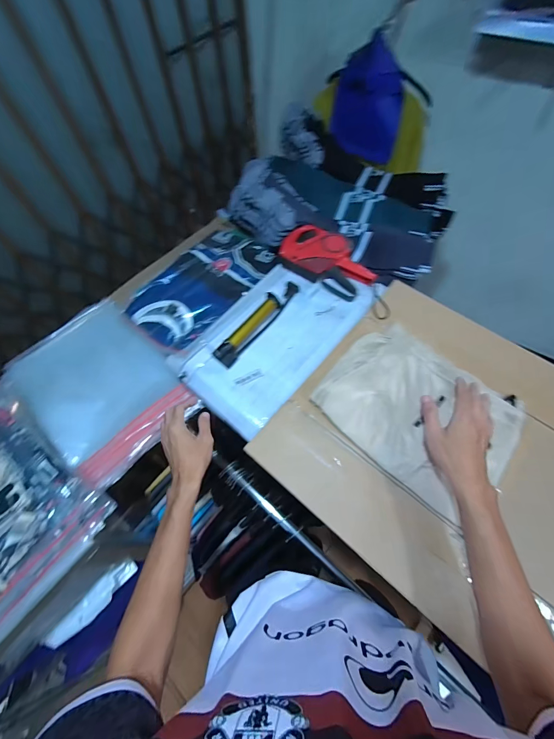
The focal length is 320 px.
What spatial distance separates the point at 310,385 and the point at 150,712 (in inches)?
18.89

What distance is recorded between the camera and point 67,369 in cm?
80.7

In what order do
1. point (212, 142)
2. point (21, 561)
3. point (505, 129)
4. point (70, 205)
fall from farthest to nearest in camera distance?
point (212, 142) > point (70, 205) > point (505, 129) > point (21, 561)

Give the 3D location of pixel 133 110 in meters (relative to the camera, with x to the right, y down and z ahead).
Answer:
(-0.609, -1.099, 1.368)

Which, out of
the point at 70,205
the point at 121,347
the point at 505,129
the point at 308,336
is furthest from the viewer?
the point at 70,205

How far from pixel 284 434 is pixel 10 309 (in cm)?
148.3

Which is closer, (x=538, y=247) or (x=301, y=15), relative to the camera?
(x=301, y=15)

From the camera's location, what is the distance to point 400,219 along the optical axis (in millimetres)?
891

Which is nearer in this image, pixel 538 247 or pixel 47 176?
pixel 47 176

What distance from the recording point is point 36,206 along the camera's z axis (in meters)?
1.310

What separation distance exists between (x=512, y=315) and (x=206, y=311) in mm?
1742

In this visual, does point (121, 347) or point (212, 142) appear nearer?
point (121, 347)

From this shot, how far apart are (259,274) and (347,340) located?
303 mm

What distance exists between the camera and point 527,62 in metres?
1.031

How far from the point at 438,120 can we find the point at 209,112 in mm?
1075

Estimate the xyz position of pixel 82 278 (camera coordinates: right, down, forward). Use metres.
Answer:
(-0.943, -0.440, 1.569)

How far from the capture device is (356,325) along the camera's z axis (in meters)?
0.694

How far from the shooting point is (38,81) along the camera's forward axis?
3.651 feet

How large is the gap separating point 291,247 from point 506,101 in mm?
1121

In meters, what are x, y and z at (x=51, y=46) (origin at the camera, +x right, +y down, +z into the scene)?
(-0.757, -1.086, 1.085)

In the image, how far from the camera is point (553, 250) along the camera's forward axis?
1.492 metres

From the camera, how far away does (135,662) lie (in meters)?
0.371

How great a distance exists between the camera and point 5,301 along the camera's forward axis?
1.386 metres
